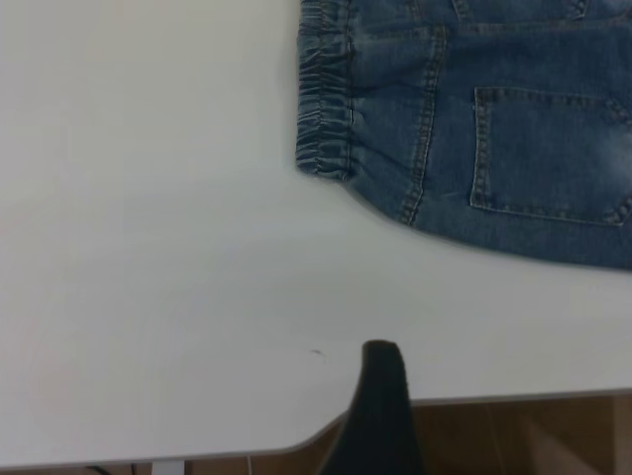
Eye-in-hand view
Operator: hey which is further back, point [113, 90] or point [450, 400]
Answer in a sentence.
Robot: The more distant is point [113, 90].
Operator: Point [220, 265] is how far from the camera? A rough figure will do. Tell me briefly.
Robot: Somewhere near 430 millimeters.
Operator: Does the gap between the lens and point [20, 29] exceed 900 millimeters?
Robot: No.
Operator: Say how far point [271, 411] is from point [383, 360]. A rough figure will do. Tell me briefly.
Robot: Roughly 271 millimeters.
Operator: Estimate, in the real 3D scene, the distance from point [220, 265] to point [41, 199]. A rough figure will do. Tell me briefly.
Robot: Around 149 millimeters.
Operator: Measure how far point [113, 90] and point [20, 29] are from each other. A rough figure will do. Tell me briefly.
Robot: Around 121 millimeters, point to point.
